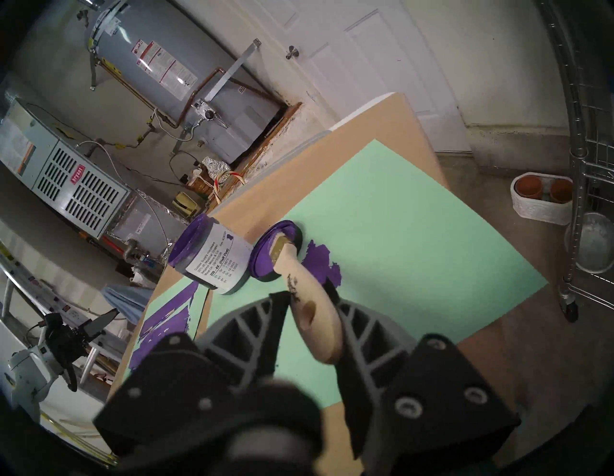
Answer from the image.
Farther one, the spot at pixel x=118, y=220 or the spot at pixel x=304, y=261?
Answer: the spot at pixel x=118, y=220
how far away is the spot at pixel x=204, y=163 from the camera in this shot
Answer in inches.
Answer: around 66.8 inches
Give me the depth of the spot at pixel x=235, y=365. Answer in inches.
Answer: around 2.6 inches
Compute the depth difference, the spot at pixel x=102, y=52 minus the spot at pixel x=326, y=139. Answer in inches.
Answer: around 30.4 inches
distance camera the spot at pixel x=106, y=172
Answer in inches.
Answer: around 46.4 inches
